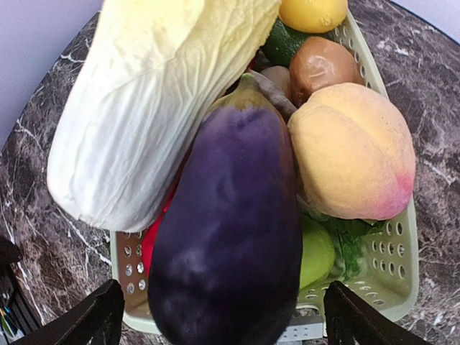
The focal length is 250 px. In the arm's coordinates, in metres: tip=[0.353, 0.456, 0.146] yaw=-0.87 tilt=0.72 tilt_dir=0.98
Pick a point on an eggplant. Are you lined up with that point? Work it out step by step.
Eggplant: at (224, 277)
Where the gripper would land, going straight down: (224, 298)
Offset right in the image ≈ 0.002 m
Offset up in the image ≈ 0.012 m
Image right, in the arm's axes = (cos(yaw), sin(yaw)) = (cos(-0.87), sin(-0.87)) = (0.645, -0.764)
Image up, in the arm's axes = (-sin(yaw), cos(yaw)) = (0.764, 0.645)
Move = offset right × image right + offset up × image up = 0.002 × (0.645, -0.764) + 0.012 × (0.764, 0.645) = (0.010, 0.006) m
Target = tip + move = (0.353, 0.456) + (0.010, 0.006) = (0.363, 0.462) m
Length of the move = √(0.010² + 0.006²) = 0.012 m
Lined up (within 0.02 m)? 0.012 < 0.02, so yes
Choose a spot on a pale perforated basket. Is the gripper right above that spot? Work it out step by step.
Pale perforated basket: at (387, 284)
Where the gripper would land, going straight down: (224, 298)
Offset right in the image ≈ 0.103 m
Offset up in the image ≈ -0.018 m (measured in the arm's xy plane; from this camera angle, the point appears above the landing spot)
Image right, in the arm's axes = (cos(yaw), sin(yaw)) = (cos(-0.87), sin(-0.87)) = (0.645, -0.764)
Image up, in the arm's axes = (-sin(yaw), cos(yaw)) = (0.764, 0.645)
Move = offset right × image right + offset up × image up = 0.103 × (0.645, -0.764) + (-0.018) × (0.764, 0.645) = (0.053, -0.090) m
Target = tip + move = (0.353, 0.456) + (0.053, -0.090) = (0.406, 0.366) m
Length of the move = √(0.053² + (-0.090)²) = 0.104 m
Lined up (within 0.02 m)? 0.104 ≥ 0.02, so no
